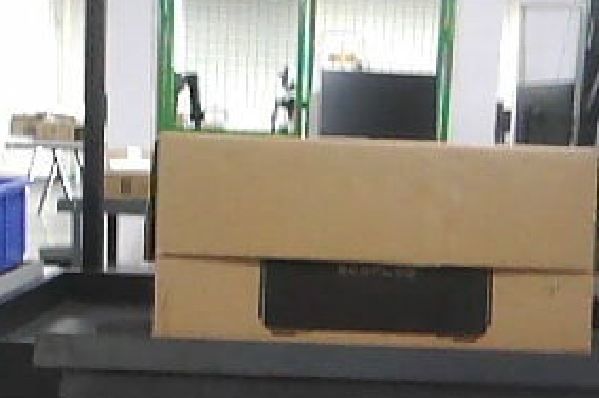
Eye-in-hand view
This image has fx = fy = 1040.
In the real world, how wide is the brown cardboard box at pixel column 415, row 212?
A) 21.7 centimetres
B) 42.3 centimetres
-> A
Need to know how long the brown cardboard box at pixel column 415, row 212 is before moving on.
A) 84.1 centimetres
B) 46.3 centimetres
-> B
